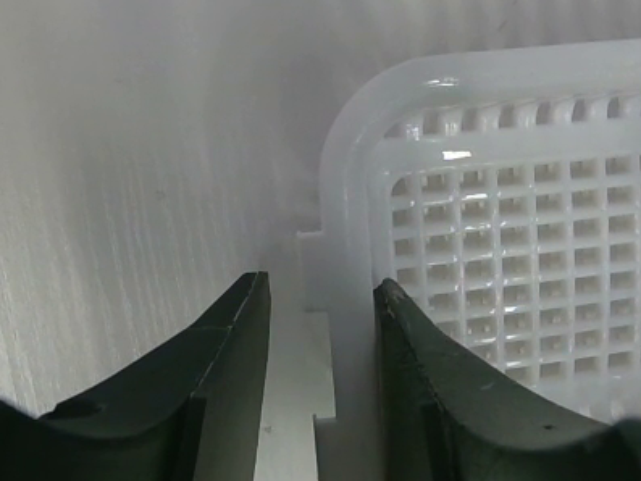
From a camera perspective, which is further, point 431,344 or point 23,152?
point 23,152

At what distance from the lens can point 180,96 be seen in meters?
0.15

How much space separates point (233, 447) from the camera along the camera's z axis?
9.2cm

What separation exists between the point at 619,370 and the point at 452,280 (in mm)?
55

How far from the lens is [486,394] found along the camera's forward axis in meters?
0.08

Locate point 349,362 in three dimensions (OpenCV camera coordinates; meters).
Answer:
(0.006, 0.026, 0.139)

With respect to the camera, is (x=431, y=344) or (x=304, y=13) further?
(x=304, y=13)

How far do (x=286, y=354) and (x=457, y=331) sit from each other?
0.04 metres

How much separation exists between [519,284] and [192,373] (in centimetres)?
9.8

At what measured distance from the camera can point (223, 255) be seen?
154 millimetres

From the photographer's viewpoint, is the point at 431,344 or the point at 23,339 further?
the point at 23,339

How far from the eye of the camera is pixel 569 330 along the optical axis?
165 millimetres

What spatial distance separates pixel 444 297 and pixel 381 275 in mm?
18

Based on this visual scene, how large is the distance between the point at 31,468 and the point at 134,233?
0.12 m

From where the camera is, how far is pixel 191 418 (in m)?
0.07

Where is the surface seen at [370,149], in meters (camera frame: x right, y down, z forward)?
(0.011, -0.021, 0.142)

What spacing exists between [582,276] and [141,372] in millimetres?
118

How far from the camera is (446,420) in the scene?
7.1 centimetres

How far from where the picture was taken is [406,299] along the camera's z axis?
0.13m

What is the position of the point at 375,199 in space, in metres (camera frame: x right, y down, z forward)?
(0.013, -0.010, 0.146)

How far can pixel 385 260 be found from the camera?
0.492ft
